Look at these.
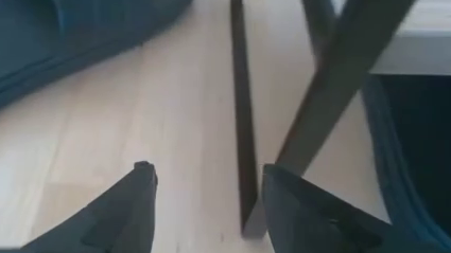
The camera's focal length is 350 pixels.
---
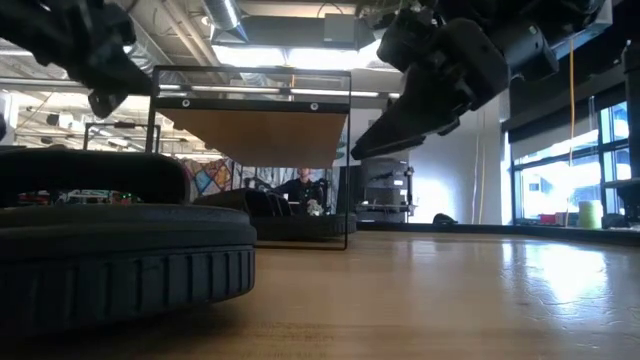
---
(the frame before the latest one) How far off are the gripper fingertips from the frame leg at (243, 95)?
14.2 centimetres
